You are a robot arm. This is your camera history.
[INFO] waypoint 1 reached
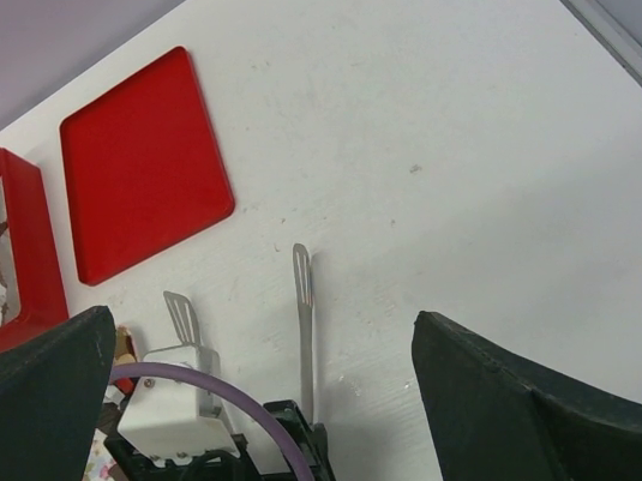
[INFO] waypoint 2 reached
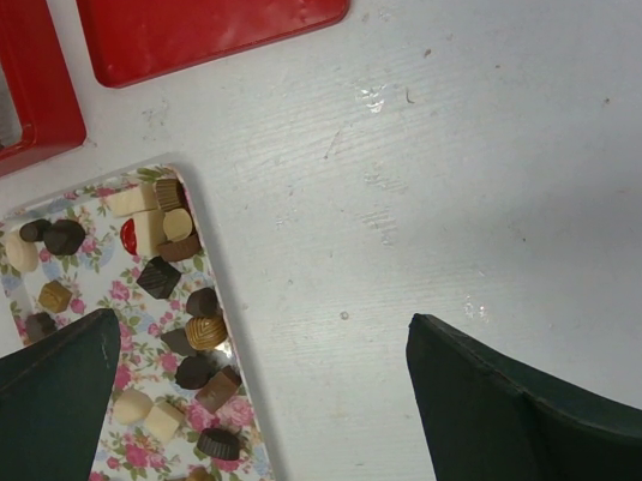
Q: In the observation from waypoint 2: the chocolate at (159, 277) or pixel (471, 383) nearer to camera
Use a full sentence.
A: Between the chocolate at (159, 277) and pixel (471, 383), the one closer to the camera is pixel (471, 383).
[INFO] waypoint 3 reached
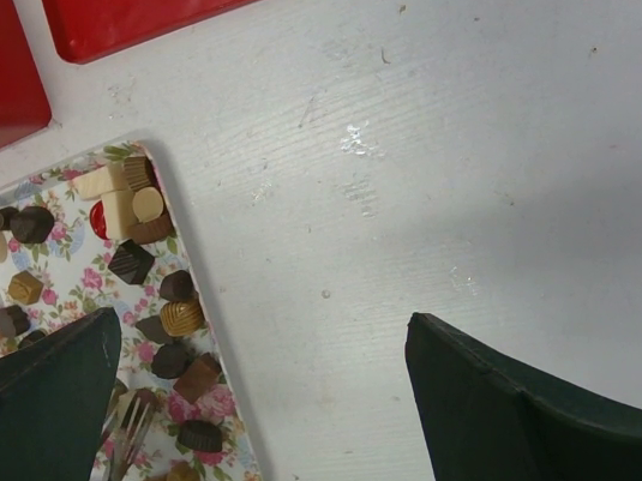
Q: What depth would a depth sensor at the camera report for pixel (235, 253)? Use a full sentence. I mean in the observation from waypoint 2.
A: From the lens, pixel (235, 253) is about 39.5 centimetres away.
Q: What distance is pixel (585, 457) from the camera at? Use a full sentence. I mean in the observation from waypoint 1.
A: Pixel (585, 457) sits 7.1 centimetres from the camera.
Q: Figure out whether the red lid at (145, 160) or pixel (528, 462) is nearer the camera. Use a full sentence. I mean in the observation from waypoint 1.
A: Of pixel (528, 462) and the red lid at (145, 160), the shallower in depth is pixel (528, 462).
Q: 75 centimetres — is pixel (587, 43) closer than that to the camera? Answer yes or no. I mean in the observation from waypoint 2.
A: Yes.
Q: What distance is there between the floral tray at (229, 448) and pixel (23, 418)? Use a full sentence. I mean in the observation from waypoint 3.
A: The floral tray at (229, 448) and pixel (23, 418) are 34.3 centimetres apart.
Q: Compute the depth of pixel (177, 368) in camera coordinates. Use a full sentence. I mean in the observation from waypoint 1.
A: The camera is separated from pixel (177, 368) by 28.4 centimetres.
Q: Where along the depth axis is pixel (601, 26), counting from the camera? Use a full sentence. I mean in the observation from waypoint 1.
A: Looking through the camera, pixel (601, 26) is about 46.8 centimetres away.
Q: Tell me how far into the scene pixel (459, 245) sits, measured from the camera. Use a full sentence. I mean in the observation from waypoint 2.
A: Pixel (459, 245) appears at a camera distance of 35.1 centimetres.
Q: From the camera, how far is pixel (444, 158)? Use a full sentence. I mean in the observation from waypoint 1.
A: Measured from the camera, pixel (444, 158) is 47.0 centimetres away.
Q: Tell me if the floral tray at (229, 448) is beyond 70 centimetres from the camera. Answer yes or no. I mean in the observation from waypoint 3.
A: No.
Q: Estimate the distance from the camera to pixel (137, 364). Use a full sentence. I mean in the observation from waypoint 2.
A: The distance from the camera to pixel (137, 364) is 43.4 centimetres.
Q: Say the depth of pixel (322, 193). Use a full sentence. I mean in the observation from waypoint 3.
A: Judging by eye, pixel (322, 193) is 34.8 centimetres from the camera.
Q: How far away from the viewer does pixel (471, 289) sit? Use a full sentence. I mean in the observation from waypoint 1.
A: From where the picture was taken, pixel (471, 289) is about 42.5 centimetres away.
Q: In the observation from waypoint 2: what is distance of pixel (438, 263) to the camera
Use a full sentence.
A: Pixel (438, 263) has a depth from the camera of 35.7 centimetres.
